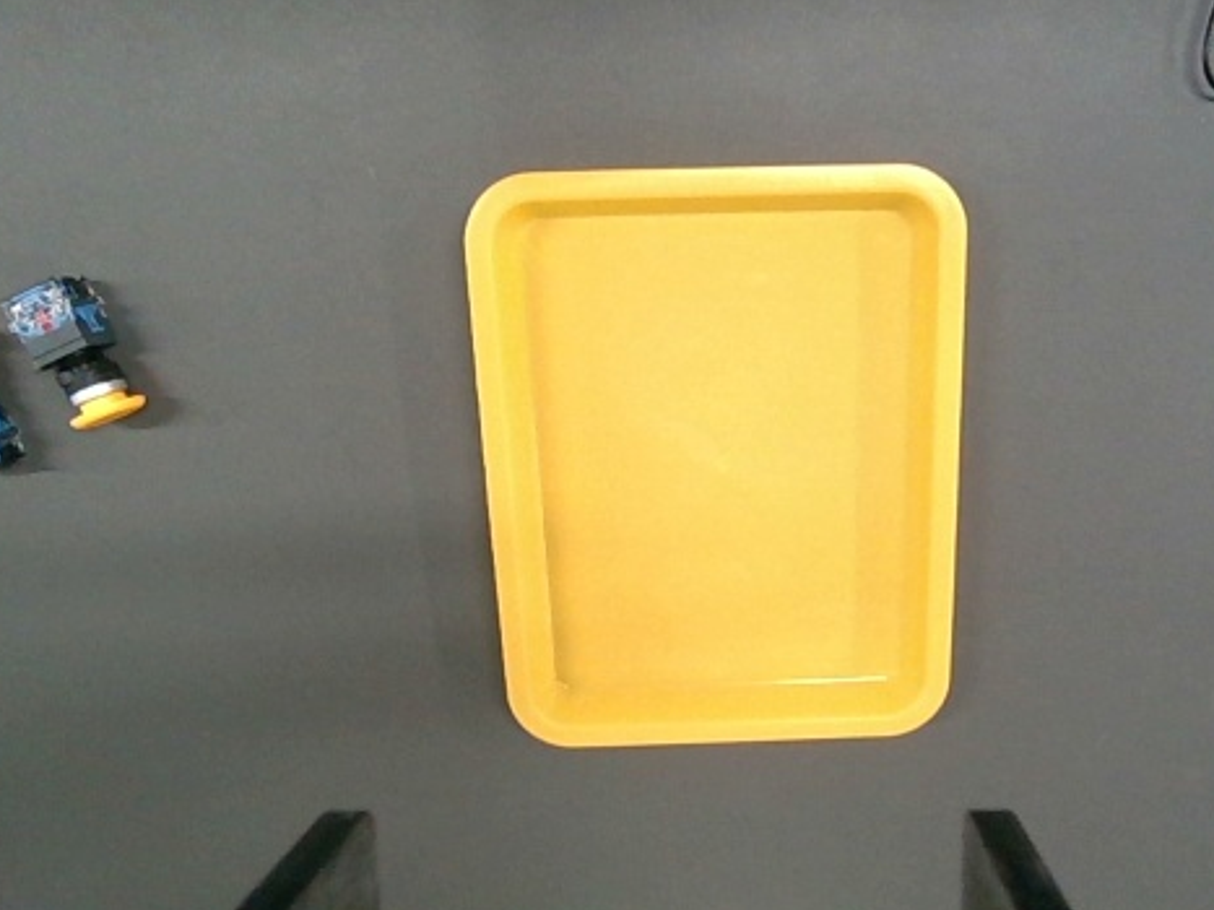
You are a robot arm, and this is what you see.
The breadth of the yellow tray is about 26.3 centimetres.
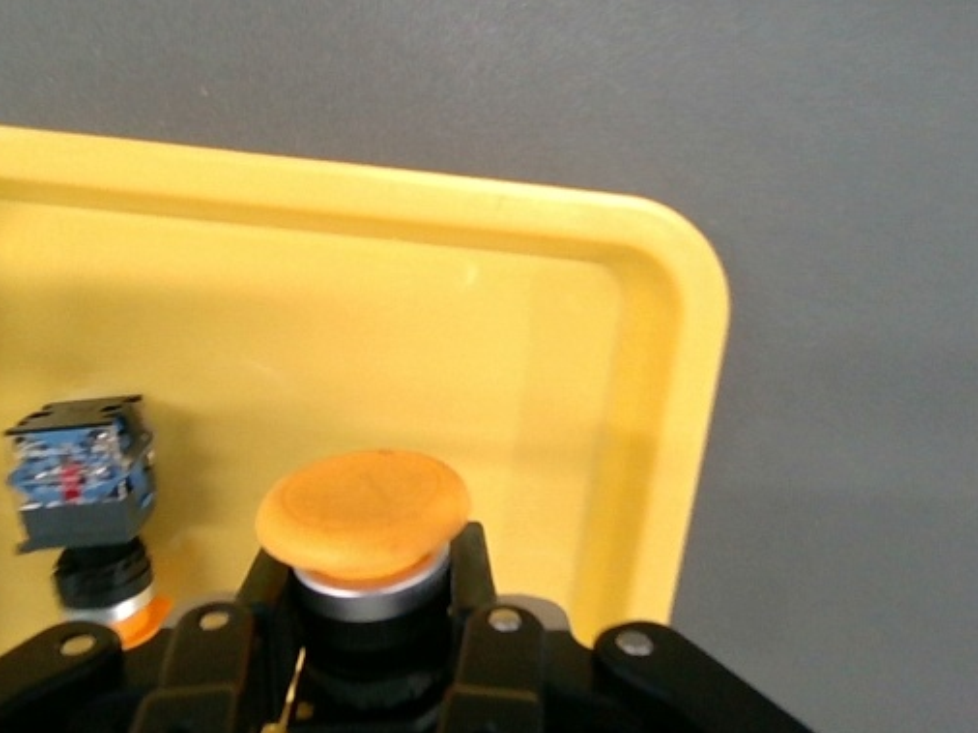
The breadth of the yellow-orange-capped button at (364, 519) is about 3.9 centimetres.
